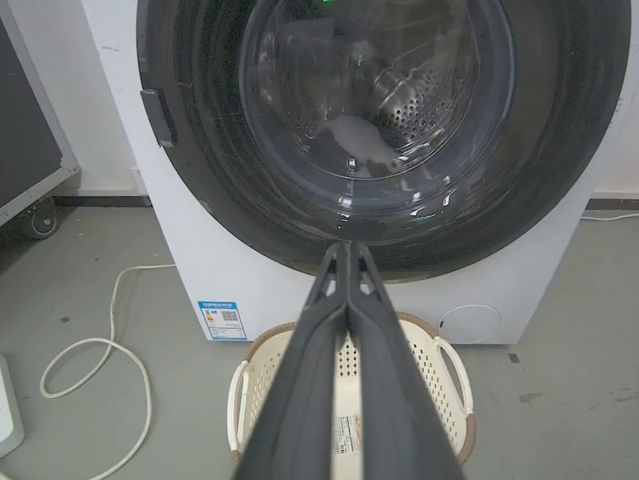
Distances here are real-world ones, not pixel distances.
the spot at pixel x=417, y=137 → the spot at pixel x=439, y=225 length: 125 millimetres
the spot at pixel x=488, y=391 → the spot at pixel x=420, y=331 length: 203 millimetres
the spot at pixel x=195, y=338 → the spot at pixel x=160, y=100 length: 511 millimetres
